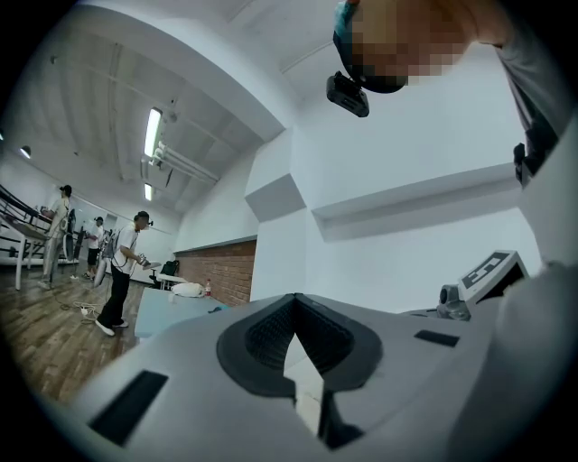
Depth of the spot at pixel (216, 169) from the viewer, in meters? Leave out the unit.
2.520
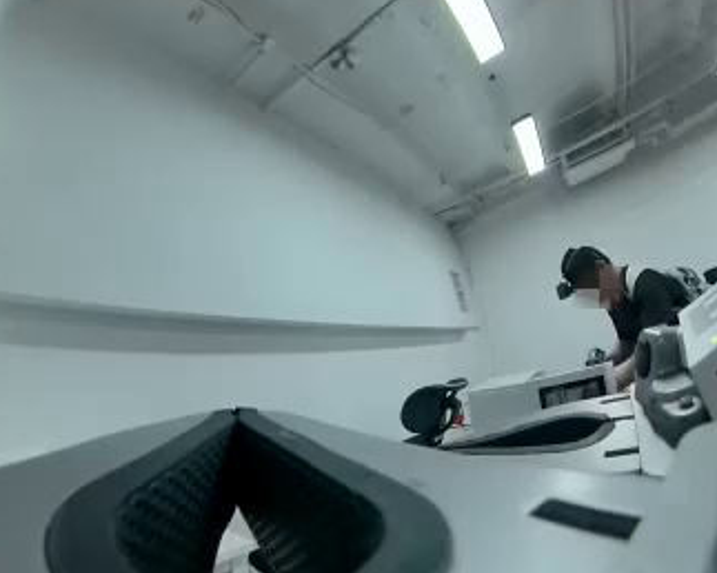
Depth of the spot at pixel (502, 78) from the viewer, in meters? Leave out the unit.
2.818
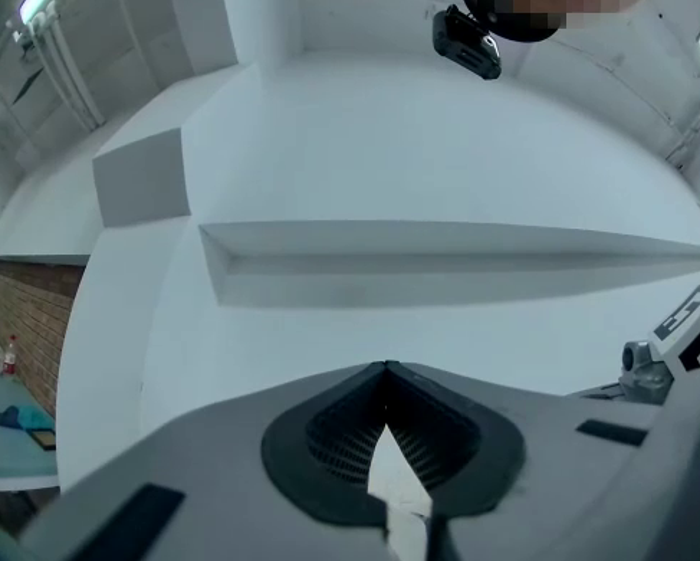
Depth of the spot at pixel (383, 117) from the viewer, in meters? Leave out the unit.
0.623
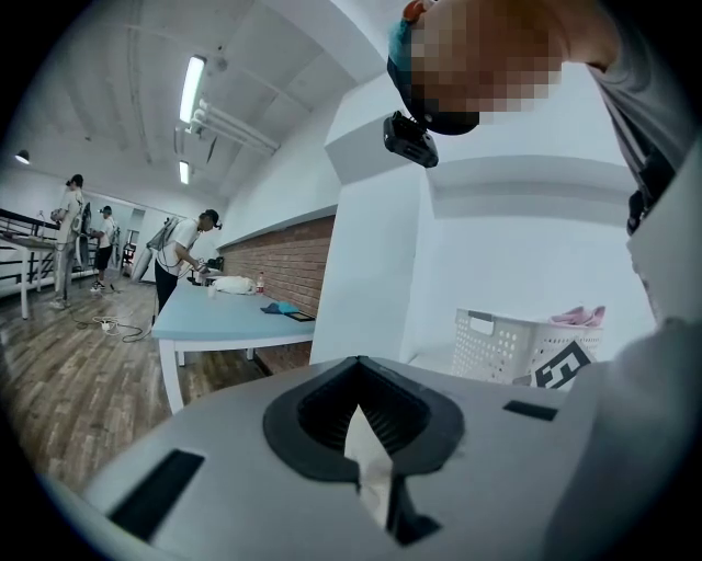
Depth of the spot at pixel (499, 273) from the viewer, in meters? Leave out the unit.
0.465
